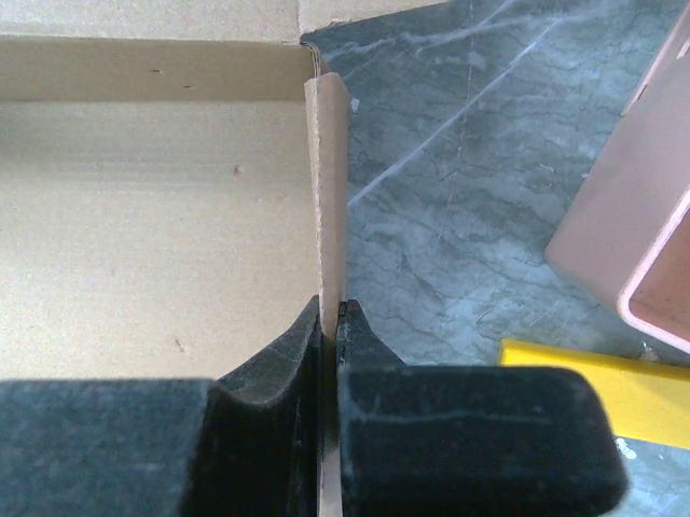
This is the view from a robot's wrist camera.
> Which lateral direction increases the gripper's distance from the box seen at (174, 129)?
right
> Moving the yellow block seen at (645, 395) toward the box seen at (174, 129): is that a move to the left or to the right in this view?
left
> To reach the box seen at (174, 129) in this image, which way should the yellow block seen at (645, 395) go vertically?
up
